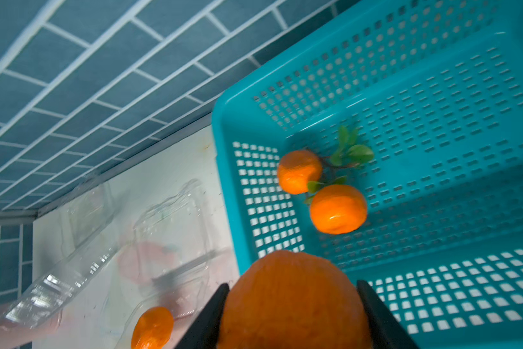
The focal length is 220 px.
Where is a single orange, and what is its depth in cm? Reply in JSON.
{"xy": [294, 301], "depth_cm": 6.6}
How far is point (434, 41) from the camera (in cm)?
24.3
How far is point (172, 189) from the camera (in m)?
0.42
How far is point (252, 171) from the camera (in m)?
0.27
